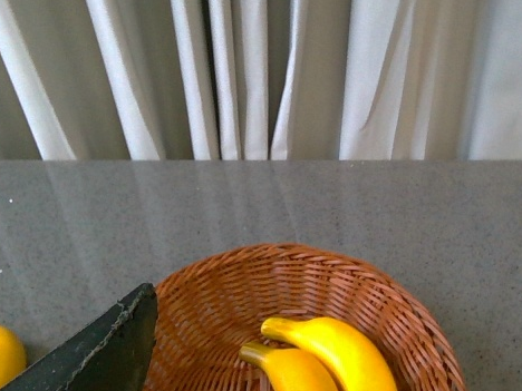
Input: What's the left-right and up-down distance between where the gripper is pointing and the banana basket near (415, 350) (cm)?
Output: 7.0 centimetres right and 18.0 centimetres down, then it's aligned.
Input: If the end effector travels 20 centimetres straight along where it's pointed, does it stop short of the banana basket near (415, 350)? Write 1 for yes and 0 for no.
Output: 0
